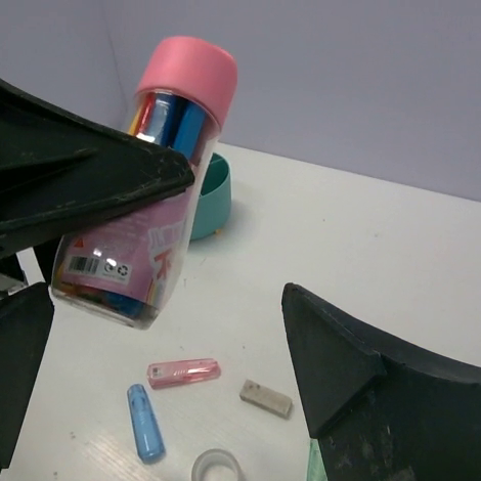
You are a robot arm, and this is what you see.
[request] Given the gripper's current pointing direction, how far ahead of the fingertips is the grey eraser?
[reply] Ignoring sideways offset, the grey eraser is ahead of the fingertips along the approach axis by 0.075 m.
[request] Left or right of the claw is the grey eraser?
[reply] For alignment with the grey eraser, the direction of travel is right.
